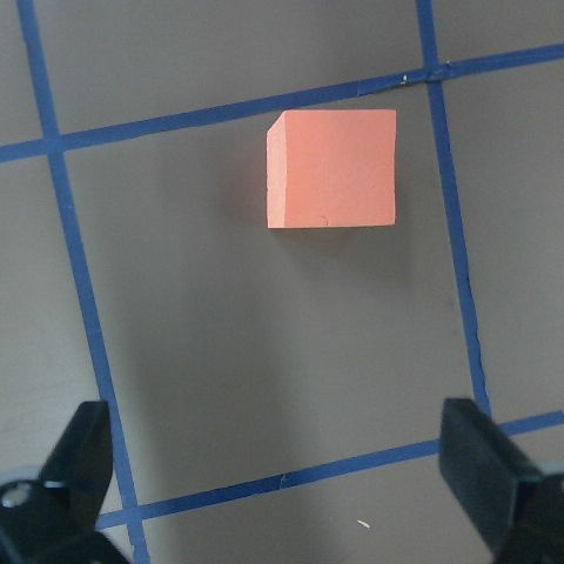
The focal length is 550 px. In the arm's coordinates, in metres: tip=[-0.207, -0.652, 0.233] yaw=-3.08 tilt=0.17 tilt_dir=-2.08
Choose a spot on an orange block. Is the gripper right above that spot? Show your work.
Orange block: pixel (331, 158)
Spot straight below the gripper: (232, 319)
Gap right in the picture ≈ 0.052 m
Gap up in the picture ≈ 0.095 m
Picture right, in the arm's axes = (cos(yaw), sin(yaw)) = (cos(-3.08), sin(-3.08)) = (-0.998, -0.062)
Picture up, in the arm's axes = (-sin(yaw), cos(yaw)) = (0.062, -0.998)
Move = gap right × picture right + gap up × picture up = 0.052 × (-0.998, -0.062) + 0.095 × (0.062, -0.998) = (-0.046, -0.098) m
New position = tip + move = (-0.207, -0.652) + (-0.046, -0.098) = (-0.253, -0.750) m
Length of the move = √((-0.046)² + (-0.098)²) = 0.108 m
Lined up (within 0.02 m)? 0.108 ≥ 0.02, so no
